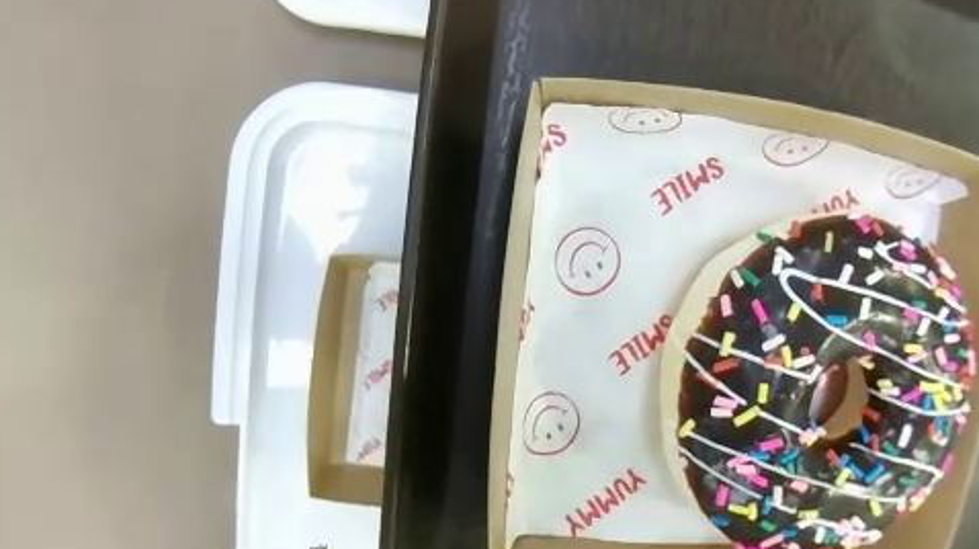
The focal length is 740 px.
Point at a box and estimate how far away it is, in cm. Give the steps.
Pixel: (345, 463)
Opposite edges: (341, 500), (360, 257)
Span in the image = sqrt((360 - 341)^2 + (500 - 257)^2) = 244 px
Physical span: about 13.0 cm
Depth = focal length * physical span / span in the image = 740 * 13.0 / 244 = 39.4 cm
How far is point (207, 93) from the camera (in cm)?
35.4
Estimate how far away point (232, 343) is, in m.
0.36
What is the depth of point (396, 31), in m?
0.34
